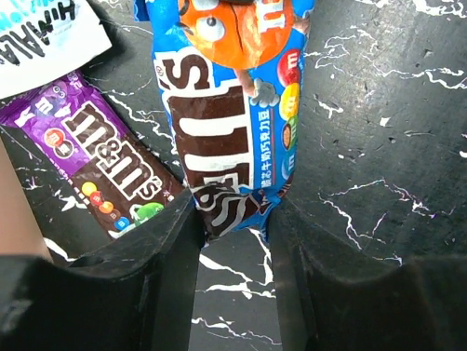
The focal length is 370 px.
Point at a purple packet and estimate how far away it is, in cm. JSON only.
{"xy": [120, 181], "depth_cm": 22.5}
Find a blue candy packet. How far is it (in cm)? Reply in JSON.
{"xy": [228, 60], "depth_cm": 9.2}
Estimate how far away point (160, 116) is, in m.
0.236
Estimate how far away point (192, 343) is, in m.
0.267
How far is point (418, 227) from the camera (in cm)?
24.0
